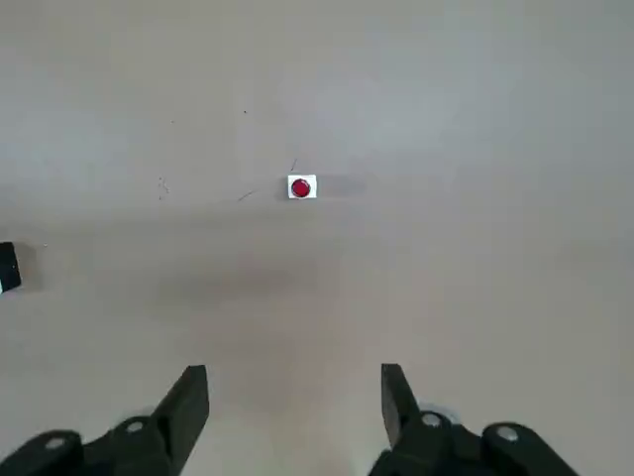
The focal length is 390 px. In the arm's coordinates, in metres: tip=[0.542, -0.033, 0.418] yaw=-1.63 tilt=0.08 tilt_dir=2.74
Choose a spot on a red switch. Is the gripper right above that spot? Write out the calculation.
Red switch: pixel (302, 186)
Going straight down, the gripper lands at: (320, 223)
Offset right in the picture ≈ -0.020 m
Offset up in the picture ≈ 0.057 m
Picture right, in the arm's axes = (cos(yaw), sin(yaw)) = (cos(-1.63), sin(-1.63)) = (-0.059, -0.998)
Picture up, in the arm's axes = (-sin(yaw), cos(yaw)) = (0.998, -0.059)
Move = offset right × picture right + offset up × picture up = -0.020 × (-0.059, -0.998) + 0.057 × (0.998, -0.059) = (0.058, 0.017) m
Target = tip + move = (0.542, -0.033) + (0.058, 0.017) = (0.600, -0.016) m
Length of the move = √(0.058² + 0.017²) = 0.060 m
Lined up (within 0.02 m)? 0.060 ≥ 0.02, so no
